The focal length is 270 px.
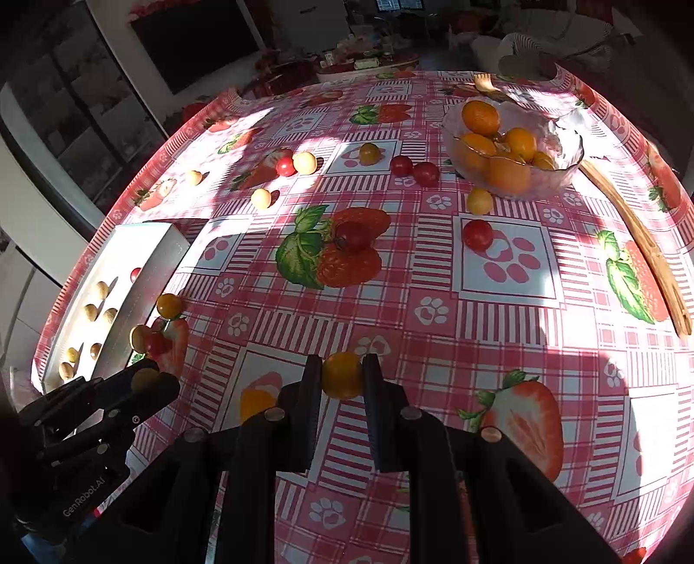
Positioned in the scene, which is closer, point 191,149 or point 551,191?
point 551,191

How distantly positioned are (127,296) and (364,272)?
0.212 metres

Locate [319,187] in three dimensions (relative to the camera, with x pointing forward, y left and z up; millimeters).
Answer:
(233, 19, 101)

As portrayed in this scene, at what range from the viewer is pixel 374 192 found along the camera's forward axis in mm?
210

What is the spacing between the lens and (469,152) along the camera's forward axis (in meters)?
0.146

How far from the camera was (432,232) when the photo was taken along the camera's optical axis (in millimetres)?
172

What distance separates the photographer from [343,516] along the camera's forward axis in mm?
100

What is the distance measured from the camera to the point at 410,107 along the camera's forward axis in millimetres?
291

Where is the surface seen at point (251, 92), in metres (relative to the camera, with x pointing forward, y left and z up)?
(2.280, 1.017, 2.339)

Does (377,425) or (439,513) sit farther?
(377,425)

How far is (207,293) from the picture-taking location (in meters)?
0.204

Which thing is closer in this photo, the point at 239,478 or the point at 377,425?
the point at 239,478

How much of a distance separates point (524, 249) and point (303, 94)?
535mm

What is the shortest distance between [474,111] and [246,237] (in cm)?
23.2

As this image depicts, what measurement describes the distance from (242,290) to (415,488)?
0.582 feet

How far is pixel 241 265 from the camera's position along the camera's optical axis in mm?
207

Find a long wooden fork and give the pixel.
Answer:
(643, 243)

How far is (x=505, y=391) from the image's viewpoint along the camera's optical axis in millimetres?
110

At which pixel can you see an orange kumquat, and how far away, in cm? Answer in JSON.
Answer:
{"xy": [341, 376], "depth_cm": 11.8}
